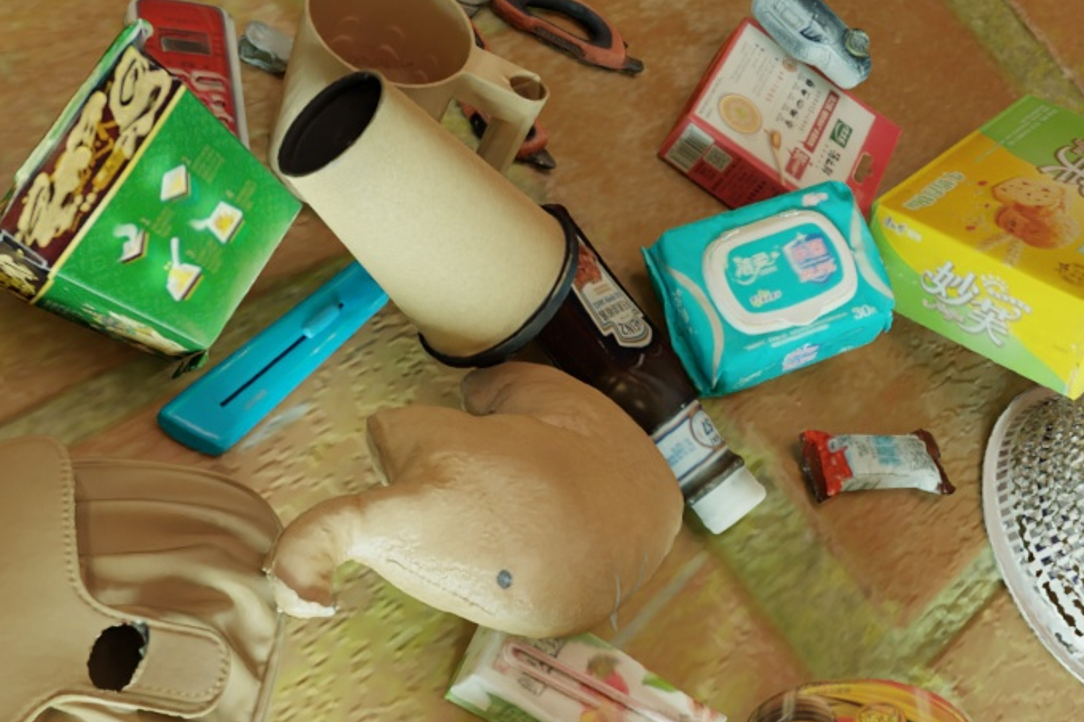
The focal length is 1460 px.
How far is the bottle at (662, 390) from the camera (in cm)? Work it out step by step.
Opposite edges: (547, 205), (722, 532)
True size parallel to the image plane: about 19.6 cm
Size in pixels = sqrt((722 - 547)^2 + (532 - 205)^2) = 371 px
Depth = focal length * true size / size in pixels = 1460 * 19.6 / 371 = 77.1 cm
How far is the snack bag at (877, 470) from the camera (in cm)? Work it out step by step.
Opposite edges: (801, 466), (939, 459)
True size parallel to the image plane: about 8.0 cm
Size in pixels = sqrt((939 - 801)^2 + (466 - 459)^2) = 138 px
Depth = focal length * true size / size in pixels = 1460 * 8.0 / 138 = 84.6 cm
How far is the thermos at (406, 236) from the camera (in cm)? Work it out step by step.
Opposite edges: (309, 100), (540, 331)
True size parallel to the image plane: about 15.0 cm
Size in pixels = sqrt((540 - 309)^2 + (331 - 100)^2) = 327 px
Depth = focal length * true size / size in pixels = 1460 * 15.0 / 327 = 67.0 cm
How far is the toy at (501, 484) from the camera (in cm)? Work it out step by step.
Opposite edges: (279, 534), (660, 566)
True size parallel to the image plane: about 16.9 cm
Size in pixels = sqrt((660 - 279)^2 + (566 - 534)^2) = 382 px
Depth = focal length * true size / size in pixels = 1460 * 16.9 / 382 = 64.6 cm
